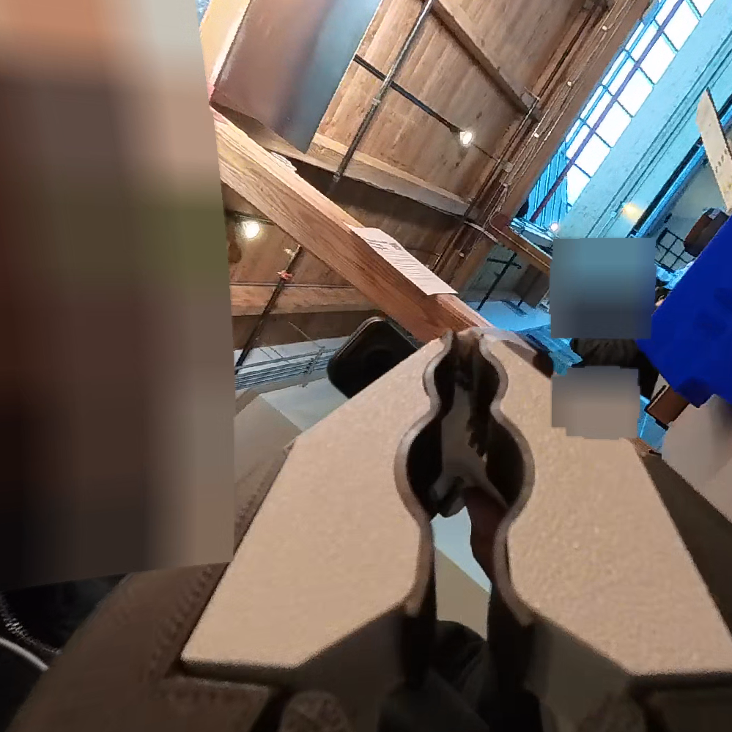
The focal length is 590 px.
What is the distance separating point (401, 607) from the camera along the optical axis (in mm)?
69

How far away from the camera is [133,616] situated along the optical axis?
0.242 feet

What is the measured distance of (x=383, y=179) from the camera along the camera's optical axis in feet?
15.501

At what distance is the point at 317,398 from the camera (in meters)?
5.136

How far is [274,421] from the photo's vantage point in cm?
461.1

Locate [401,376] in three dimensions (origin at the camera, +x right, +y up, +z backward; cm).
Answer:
(0.8, -0.2, -11.4)

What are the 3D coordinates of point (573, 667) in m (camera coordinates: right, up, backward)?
(0.024, -0.034, -0.063)

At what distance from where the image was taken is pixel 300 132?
2686 millimetres

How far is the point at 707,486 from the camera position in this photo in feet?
1.207

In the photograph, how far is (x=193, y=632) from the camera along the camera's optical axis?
7.1cm

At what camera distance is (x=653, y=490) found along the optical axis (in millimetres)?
80

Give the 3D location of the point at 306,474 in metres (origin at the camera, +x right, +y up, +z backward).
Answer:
(-0.008, -0.017, -0.093)
